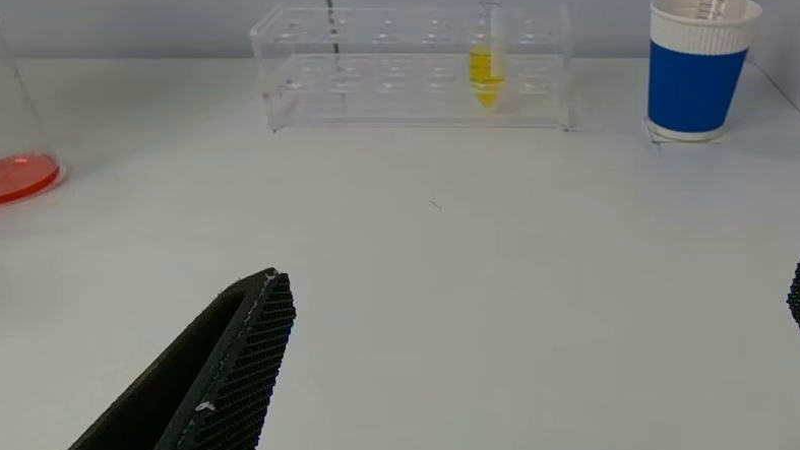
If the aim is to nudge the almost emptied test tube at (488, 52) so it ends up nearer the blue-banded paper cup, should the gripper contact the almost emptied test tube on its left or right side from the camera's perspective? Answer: left
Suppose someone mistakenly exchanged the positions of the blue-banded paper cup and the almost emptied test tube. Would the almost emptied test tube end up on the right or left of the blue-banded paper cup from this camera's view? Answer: right
